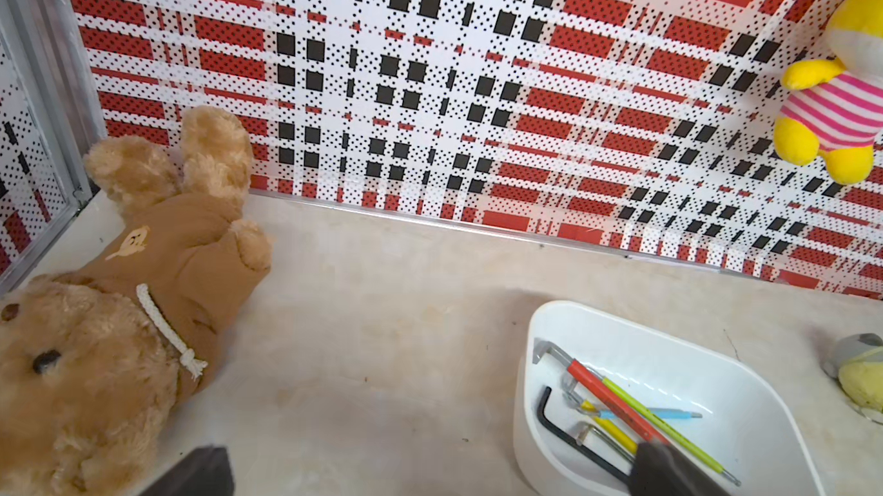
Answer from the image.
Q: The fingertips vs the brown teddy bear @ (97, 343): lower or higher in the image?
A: Lower.
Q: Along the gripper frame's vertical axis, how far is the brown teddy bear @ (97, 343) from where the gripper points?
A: Down 0.097 m.
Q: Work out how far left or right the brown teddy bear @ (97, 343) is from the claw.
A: Left 0.205 m.
